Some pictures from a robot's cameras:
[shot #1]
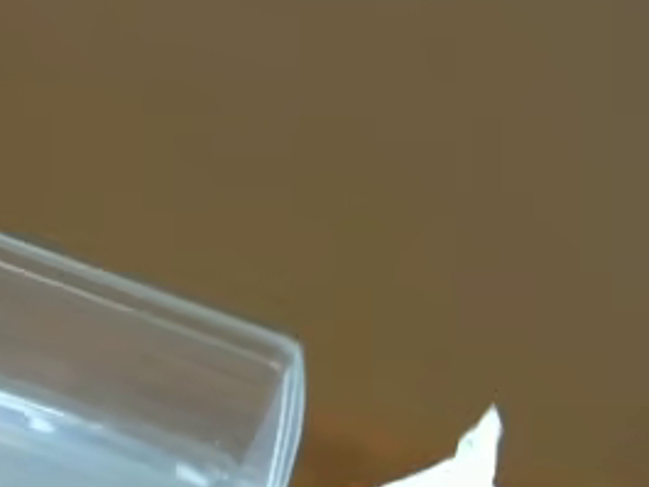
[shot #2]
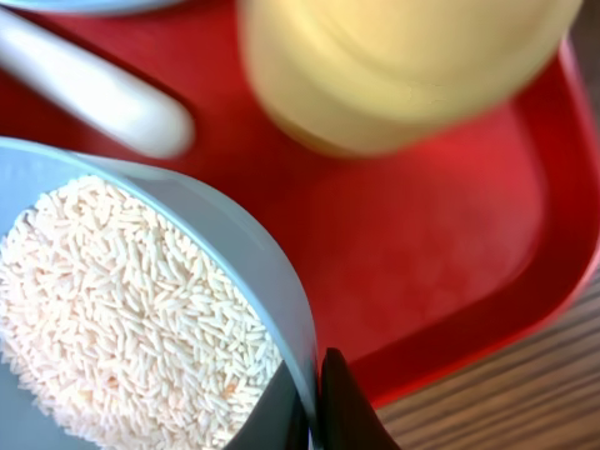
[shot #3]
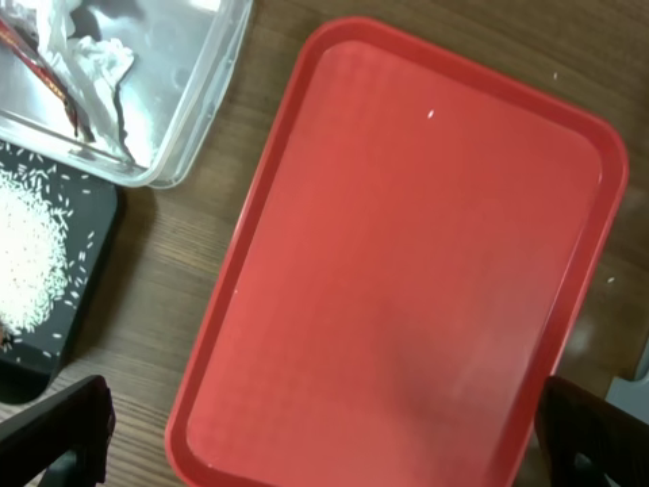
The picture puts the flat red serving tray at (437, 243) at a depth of 377 millimeters.
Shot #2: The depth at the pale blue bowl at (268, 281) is 89 millimeters.
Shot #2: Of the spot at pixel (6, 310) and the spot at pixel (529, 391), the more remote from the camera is the spot at pixel (529, 391).
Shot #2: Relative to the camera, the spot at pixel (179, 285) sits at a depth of 121 millimeters.
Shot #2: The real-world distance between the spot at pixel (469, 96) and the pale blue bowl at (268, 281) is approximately 54 millimeters.
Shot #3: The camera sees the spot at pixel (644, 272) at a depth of 398 millimeters.
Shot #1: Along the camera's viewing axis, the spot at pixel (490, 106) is 577 millimeters out.
